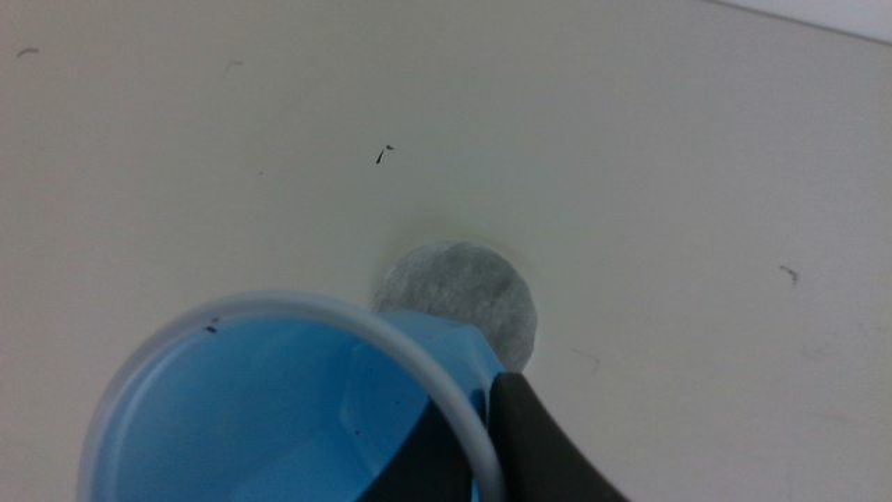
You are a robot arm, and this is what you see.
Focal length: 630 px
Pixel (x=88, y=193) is 0 mm above the work surface.
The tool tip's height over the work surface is 208 mm.
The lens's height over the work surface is 330 mm.
